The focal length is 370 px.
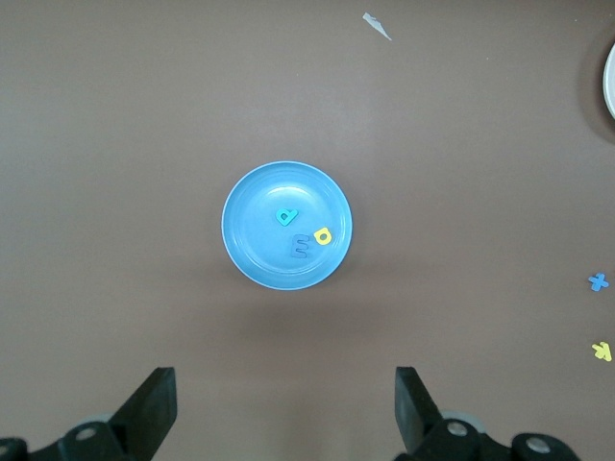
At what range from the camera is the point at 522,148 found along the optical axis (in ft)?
1.884

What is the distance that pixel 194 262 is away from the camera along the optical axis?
598 millimetres

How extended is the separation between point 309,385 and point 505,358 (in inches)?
13.15

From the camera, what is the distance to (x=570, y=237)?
595 millimetres

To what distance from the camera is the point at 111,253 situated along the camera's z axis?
0.595 meters

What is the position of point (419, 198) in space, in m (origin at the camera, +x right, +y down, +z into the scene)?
(0.171, -0.057, 0.585)

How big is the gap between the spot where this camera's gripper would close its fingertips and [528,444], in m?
0.096

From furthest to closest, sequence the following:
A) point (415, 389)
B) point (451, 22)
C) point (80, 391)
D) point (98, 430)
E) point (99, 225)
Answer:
point (80, 391), point (99, 225), point (451, 22), point (415, 389), point (98, 430)

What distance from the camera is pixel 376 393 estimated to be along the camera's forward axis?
631 millimetres

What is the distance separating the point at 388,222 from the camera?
23.23 inches

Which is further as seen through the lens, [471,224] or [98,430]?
[471,224]

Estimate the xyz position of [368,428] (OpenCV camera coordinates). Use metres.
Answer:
(0.101, 0.337, 0.641)

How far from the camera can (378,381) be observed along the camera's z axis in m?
0.628

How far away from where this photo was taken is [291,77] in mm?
558

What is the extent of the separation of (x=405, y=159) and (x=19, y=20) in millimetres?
608

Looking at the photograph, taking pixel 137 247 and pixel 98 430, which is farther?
pixel 137 247

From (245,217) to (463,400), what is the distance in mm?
482

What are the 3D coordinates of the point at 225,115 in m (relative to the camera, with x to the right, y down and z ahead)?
(-0.130, -0.181, 0.565)

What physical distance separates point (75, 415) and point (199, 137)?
1.707 feet

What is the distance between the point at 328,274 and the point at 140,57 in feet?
1.414

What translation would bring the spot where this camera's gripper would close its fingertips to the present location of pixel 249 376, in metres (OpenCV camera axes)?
(-0.093, 0.178, 0.462)

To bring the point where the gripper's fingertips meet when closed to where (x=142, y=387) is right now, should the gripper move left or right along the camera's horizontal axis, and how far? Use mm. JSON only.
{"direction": "left", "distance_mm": 49}

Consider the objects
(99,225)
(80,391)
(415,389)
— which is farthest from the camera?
(80,391)

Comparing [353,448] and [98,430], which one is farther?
[353,448]

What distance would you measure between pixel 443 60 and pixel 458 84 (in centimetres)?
4.3

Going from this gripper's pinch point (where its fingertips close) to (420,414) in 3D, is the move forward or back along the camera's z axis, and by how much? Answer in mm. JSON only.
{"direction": "back", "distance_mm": 49}

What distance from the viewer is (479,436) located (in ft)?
0.334
